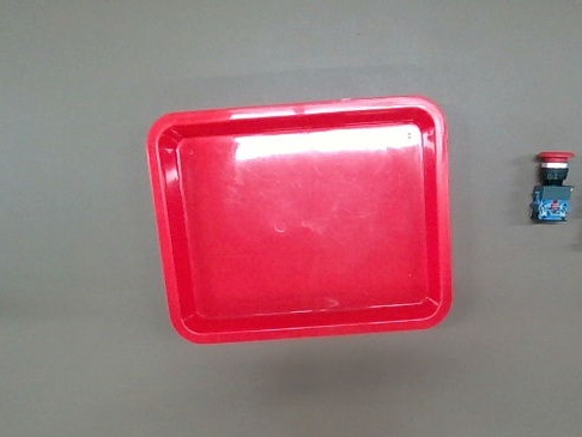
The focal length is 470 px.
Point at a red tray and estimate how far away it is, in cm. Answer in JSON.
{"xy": [307, 110], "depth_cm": 50.7}
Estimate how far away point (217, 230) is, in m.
0.558
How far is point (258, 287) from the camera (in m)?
0.574
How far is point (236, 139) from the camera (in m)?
0.536
